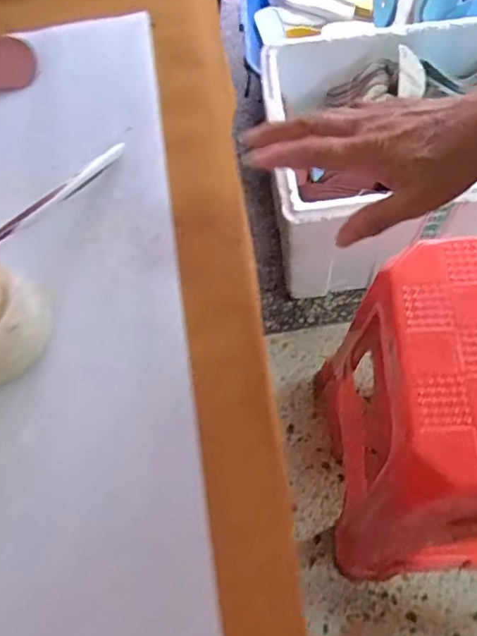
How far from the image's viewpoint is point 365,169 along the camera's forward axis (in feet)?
1.143

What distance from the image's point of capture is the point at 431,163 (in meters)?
0.333

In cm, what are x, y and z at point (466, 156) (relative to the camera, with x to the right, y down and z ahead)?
(13.8, -9.7, 32.9)

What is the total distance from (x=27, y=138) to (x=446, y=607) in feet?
3.050

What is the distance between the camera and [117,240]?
40.4 cm

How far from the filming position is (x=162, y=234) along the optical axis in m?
0.403

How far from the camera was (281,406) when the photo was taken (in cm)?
109.6

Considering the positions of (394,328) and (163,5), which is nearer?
(163,5)

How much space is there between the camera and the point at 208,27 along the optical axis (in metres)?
0.522

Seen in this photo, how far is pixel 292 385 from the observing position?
3.679ft

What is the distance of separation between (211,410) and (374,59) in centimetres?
93.8

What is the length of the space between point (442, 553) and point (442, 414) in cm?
33.6

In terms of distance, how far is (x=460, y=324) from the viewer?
0.572 m

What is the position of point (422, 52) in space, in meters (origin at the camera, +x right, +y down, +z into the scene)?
(0.359, -0.516, 1.065)

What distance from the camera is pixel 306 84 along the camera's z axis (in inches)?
43.40

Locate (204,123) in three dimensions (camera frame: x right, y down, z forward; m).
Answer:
(-0.026, -0.158, 0.453)

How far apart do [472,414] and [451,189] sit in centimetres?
27.5

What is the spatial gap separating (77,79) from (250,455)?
0.340 m

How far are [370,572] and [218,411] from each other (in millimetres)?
670
